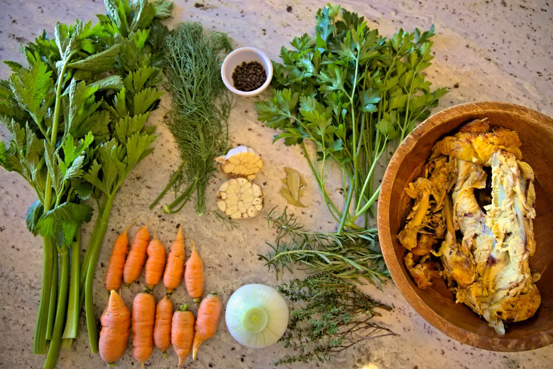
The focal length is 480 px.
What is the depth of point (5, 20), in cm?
66.9
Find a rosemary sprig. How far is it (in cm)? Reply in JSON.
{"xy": [324, 250], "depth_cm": 60.9}
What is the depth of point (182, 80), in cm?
63.7
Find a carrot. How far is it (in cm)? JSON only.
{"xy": [174, 263], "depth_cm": 62.5}
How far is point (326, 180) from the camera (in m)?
0.650
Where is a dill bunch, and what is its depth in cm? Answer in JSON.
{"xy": [196, 110], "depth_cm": 63.6}
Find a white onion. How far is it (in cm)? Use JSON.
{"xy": [256, 315], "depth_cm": 59.3}
